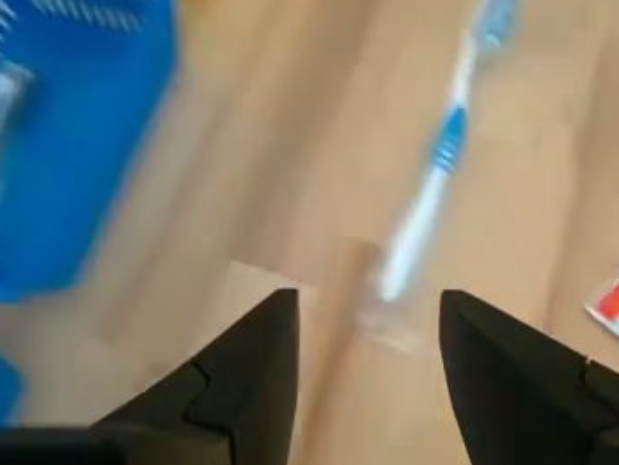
distance left right from fingers to the white-and-blue toothbrush at 490,31?
(A) left by 6.9 cm
(B) right by 6.9 cm
-> (B)
which way in the cam pic up or down so the jaws face the white-and-blue toothbrush at 490,31
(A) down
(B) up
-> (B)
How far does the hand have to reach forward to get level with the white-and-blue toothbrush at 490,31?
(A) 28.6 cm
(B) 43.7 cm
(C) 18.7 cm
-> (C)
